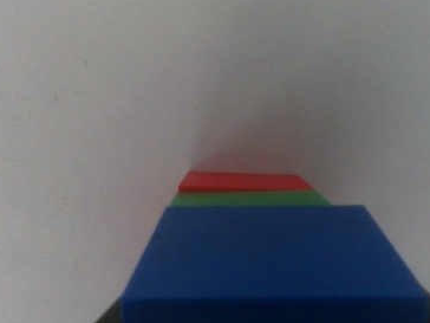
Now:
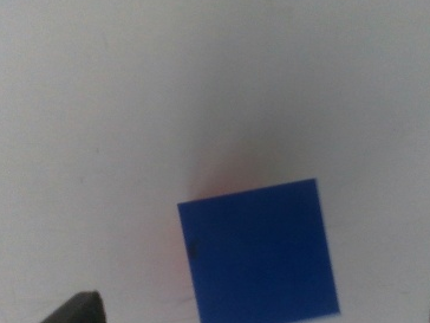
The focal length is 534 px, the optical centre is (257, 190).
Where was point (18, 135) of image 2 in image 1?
out of view
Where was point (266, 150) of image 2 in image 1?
[318, 119]
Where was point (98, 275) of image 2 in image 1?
[55, 230]
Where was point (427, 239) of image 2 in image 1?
out of view
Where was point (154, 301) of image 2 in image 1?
[120, 281]
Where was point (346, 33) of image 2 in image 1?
out of view
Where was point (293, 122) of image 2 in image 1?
[366, 88]
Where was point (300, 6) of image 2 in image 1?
out of view
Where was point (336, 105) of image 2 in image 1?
out of view
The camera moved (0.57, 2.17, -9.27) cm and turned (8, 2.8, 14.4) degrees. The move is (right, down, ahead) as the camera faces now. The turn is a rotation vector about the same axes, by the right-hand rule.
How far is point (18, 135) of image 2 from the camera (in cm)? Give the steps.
Match in image 1: out of view, so can't triangulate
Estimated depth ~ 31.5 cm
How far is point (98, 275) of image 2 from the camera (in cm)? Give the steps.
Match in image 1: (55, 230)
Lens distortion: small
Without the rotation = (55, 230) rotated by (-8, -2.8, -14.4) degrees = (46, 362)
Disparity in y = 362 - 275 = 87 px
Pixels from centre = 362 - 190 = 172 px
Depth = (focal length * move down - pixels from centre * move ahead) / disparity = (534 * 2.17 - 172 * (-9.27)) / 87 = (1158.78 - (-1594.44)) / 87 = 2753.22 / 87 = 31.6 cm
